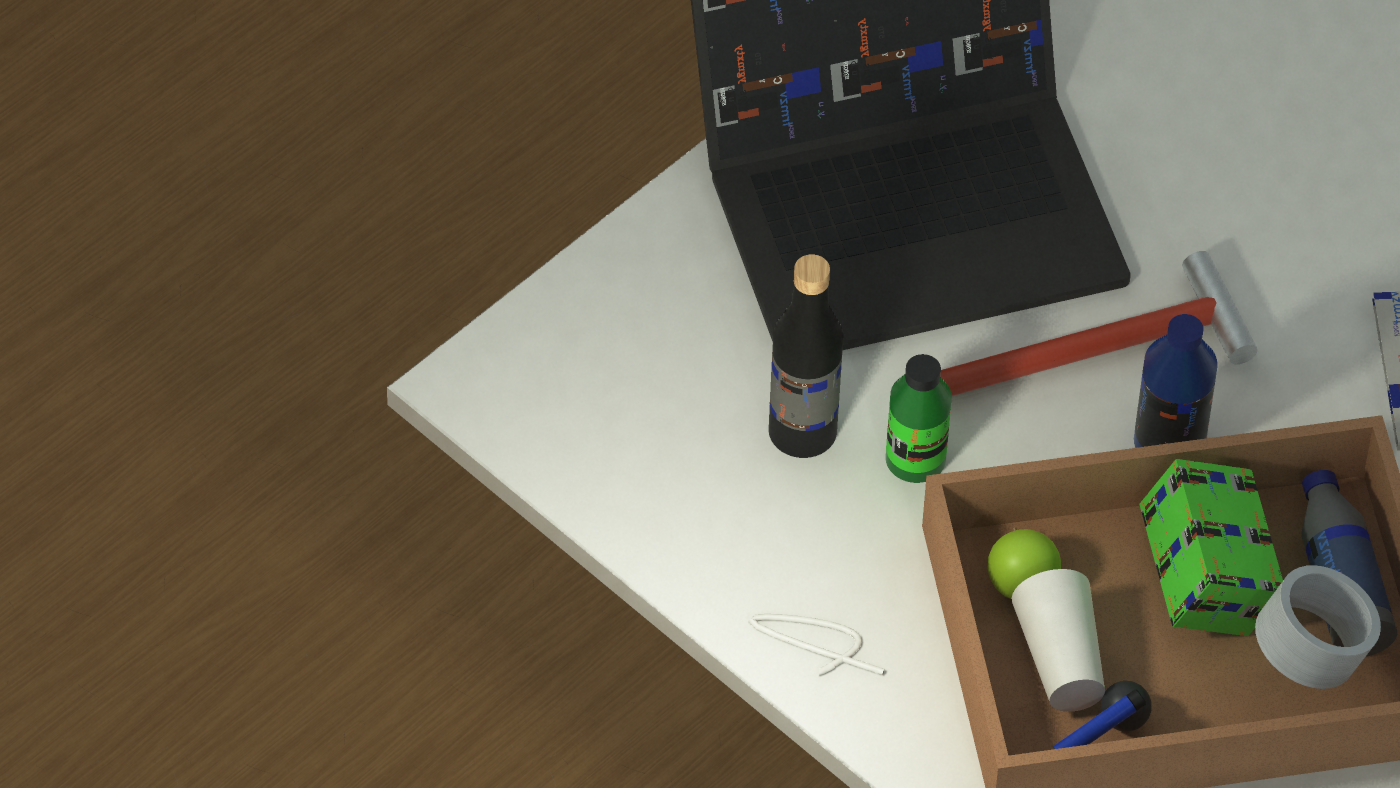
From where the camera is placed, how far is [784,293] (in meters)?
5.18

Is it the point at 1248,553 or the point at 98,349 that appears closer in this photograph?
the point at 1248,553

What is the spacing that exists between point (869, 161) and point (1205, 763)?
2.324 ft

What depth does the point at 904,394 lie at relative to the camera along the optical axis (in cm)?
500.4

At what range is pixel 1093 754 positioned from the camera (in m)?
4.83

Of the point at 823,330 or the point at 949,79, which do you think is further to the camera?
the point at 949,79

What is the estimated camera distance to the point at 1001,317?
5.19 m

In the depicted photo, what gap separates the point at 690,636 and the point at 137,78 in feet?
4.97

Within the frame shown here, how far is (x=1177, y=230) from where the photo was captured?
5.25 m

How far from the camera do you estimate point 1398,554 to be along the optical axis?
5000 millimetres

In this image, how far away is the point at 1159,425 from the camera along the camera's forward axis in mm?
5048

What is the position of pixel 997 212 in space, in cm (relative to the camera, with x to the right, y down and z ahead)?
(26.6, -16.2, 524.3)

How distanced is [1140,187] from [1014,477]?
40.2 centimetres

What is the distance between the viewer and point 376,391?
19.768ft

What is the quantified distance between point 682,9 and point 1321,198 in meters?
1.23

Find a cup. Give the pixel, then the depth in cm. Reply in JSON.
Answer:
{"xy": [1062, 636], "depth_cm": 491.0}

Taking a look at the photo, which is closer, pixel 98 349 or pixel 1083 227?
pixel 1083 227

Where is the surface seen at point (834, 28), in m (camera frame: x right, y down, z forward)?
(0.120, -0.326, 5.231)
